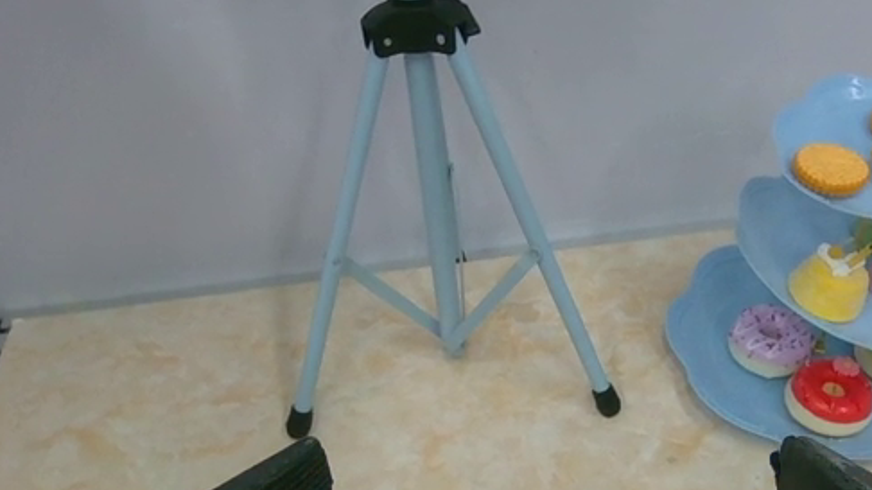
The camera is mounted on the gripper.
Input: Would a gripper entering from the right border of the photo reach the yellow cake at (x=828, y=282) sooner than one entering from the left border?
Output: Yes.
Input: Annotating this image, I draw a line starting at the gripper and ending at the yellow cake. Does it head left or right?
Output: Right.
